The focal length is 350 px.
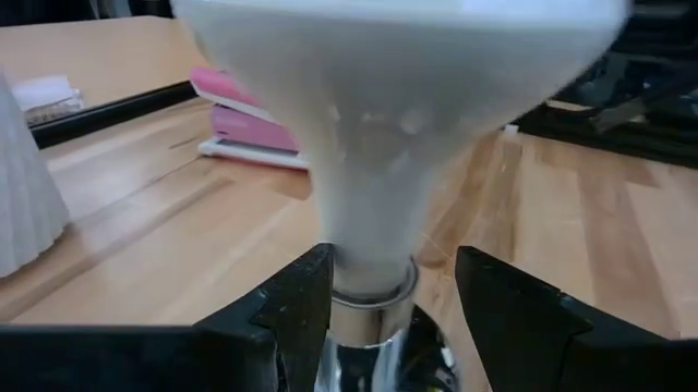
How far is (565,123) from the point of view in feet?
1.43

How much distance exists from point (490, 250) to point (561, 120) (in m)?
0.28

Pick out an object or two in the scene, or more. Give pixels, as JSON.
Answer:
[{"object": "silvery fitting", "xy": [365, 346]}]

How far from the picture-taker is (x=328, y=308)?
97 millimetres

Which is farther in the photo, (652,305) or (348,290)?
(652,305)

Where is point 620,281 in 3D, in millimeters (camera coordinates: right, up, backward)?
(182, -56, -238)

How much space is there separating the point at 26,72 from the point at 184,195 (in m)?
0.50

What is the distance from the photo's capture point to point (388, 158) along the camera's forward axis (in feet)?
0.28

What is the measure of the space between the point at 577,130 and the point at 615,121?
1.50 inches

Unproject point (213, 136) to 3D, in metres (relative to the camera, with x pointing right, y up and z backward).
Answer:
(-0.142, 0.064, -0.359)

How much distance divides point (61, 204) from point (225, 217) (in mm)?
107

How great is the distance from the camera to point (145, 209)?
274mm

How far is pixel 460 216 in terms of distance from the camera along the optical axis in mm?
291

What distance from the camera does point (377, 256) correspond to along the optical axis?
0.12 metres

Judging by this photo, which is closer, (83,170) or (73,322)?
(73,322)

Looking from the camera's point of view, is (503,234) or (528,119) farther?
(528,119)

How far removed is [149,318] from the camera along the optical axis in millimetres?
193

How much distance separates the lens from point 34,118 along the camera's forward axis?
407 millimetres
